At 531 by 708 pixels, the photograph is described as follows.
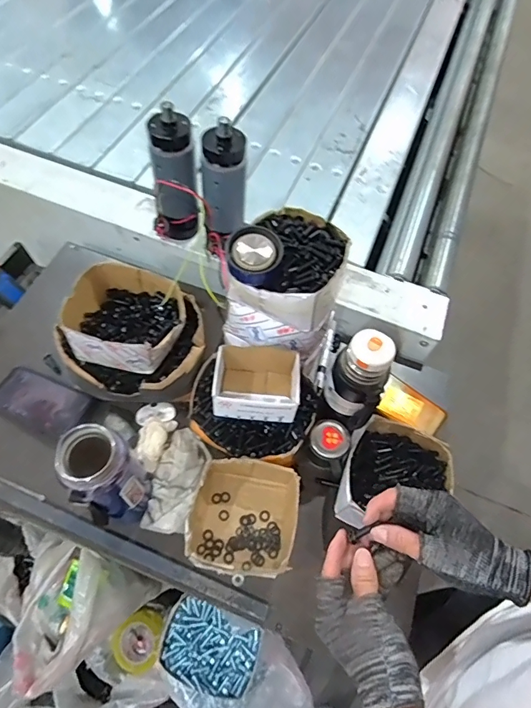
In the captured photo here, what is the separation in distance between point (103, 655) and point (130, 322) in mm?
802

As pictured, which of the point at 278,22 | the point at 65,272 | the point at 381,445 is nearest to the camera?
the point at 381,445

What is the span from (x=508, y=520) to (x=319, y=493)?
0.944m

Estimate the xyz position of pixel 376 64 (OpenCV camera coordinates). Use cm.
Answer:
(34.1, -88.8, 131.9)

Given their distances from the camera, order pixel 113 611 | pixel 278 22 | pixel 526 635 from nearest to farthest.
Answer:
1. pixel 526 635
2. pixel 113 611
3. pixel 278 22

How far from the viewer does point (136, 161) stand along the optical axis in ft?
3.027

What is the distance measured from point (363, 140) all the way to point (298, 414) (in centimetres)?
72.1

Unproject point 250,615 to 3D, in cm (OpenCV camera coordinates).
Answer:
(-2.0, 35.0, 58.0)

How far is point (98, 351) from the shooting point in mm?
635

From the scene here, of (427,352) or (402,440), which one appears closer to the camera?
(402,440)

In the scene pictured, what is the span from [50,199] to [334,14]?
1.140 metres

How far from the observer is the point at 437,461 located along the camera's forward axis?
2.139ft

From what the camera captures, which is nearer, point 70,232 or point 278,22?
point 70,232

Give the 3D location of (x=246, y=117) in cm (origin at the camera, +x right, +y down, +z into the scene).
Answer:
(-4.6, -56.4, 102.5)

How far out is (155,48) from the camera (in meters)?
1.197

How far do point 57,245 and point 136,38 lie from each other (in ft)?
2.223

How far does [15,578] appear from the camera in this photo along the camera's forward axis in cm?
96.2

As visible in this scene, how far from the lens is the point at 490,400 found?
155.6 cm

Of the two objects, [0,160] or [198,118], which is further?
[198,118]

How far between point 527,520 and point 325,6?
5.690 feet

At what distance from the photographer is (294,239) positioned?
1.913 feet

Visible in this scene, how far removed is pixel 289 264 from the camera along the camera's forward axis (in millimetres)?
556

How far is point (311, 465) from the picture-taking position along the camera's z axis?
0.682 meters
